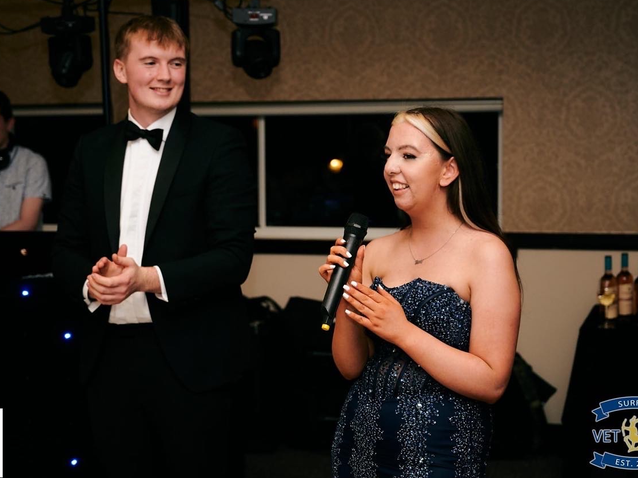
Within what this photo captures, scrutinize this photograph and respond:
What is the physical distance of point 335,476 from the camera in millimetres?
1688

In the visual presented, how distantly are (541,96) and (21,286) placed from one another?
287 centimetres

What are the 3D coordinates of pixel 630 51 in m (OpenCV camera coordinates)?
(1.67, -1.00, 4.04)

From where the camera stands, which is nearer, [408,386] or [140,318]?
[408,386]

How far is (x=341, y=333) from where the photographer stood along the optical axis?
1677 mm

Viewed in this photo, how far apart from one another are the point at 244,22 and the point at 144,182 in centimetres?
157

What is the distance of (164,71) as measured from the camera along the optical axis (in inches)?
78.6

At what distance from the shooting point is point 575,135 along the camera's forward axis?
4132 millimetres

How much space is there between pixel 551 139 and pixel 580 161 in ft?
0.64

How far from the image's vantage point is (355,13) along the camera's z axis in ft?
14.2

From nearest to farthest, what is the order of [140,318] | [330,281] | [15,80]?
[330,281]
[140,318]
[15,80]

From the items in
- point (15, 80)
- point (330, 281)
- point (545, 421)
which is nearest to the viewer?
point (330, 281)

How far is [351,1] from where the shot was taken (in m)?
4.34

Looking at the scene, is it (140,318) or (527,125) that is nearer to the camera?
(140,318)

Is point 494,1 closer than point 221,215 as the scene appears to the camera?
No

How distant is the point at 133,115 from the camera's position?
2.10m

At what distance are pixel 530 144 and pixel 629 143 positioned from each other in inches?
20.3

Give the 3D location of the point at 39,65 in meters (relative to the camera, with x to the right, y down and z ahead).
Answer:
(-1.77, -1.10, 4.72)

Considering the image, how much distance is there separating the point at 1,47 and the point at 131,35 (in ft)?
10.5

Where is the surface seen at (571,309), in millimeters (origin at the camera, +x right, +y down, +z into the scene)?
(1393, 390, 4163)

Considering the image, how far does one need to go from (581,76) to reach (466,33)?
67cm

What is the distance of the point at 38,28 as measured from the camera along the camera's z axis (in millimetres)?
4717

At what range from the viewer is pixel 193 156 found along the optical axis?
2010 millimetres
